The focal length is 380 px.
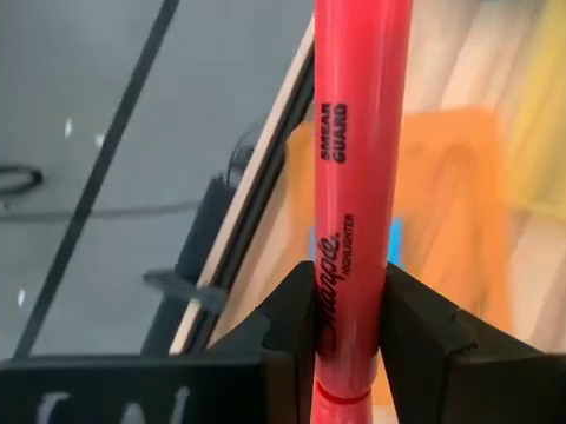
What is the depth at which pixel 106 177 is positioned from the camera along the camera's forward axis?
160.9 centimetres

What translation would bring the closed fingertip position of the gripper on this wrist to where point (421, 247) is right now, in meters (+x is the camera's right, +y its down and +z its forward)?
(0.122, 0.017, 0.269)

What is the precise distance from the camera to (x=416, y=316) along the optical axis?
7.0 centimetres

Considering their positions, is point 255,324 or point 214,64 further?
point 214,64

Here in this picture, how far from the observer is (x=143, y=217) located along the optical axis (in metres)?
1.531

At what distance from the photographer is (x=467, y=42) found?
0.386m

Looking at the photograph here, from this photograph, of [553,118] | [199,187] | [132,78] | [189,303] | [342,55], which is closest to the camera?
[342,55]

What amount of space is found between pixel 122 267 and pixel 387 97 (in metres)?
1.622

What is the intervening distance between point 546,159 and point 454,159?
3.35 inches

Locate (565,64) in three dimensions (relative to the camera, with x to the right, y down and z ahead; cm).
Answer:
(27.8, -14.6, 35.2)

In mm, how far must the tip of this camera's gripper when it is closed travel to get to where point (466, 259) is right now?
303

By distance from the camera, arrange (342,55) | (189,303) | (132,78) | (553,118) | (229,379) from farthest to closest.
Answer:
(132,78), (189,303), (553,118), (342,55), (229,379)

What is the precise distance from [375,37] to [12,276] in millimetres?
2048

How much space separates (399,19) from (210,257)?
0.401 metres

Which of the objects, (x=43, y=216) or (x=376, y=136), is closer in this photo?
(x=376, y=136)

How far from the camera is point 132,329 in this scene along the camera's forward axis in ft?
4.898

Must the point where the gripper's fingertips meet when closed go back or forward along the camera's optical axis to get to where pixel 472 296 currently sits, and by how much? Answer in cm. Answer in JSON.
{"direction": "forward", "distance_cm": 24.9}

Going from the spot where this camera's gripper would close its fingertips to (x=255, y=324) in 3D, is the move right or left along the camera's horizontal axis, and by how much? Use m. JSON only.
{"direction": "left", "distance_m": 0.024}

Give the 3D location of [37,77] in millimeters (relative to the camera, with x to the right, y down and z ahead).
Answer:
(-1096, -604, 1789)

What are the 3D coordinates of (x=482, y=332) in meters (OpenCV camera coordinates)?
(0.034, 0.021, 0.062)

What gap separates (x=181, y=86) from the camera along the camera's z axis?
1.538 metres

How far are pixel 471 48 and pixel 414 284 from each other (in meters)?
0.390

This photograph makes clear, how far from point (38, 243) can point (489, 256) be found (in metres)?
1.817

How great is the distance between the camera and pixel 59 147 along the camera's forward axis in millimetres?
1703

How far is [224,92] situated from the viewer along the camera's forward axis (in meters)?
1.473

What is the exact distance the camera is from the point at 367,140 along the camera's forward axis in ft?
0.236

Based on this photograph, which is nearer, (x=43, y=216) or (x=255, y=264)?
(x=255, y=264)
